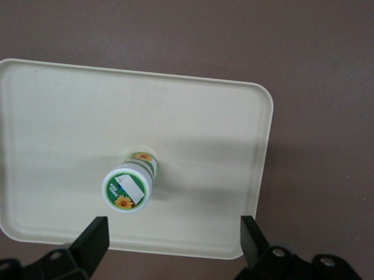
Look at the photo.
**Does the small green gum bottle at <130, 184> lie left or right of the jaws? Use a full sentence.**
The lateral correction needed for the small green gum bottle at <130, 184> is to the left.

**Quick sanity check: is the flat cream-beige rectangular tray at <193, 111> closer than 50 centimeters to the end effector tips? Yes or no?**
yes

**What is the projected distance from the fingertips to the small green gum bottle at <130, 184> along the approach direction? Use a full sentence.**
In the gripper's forward direction, the gap from the tips to the small green gum bottle at <130, 184> measures 0.083 meters.

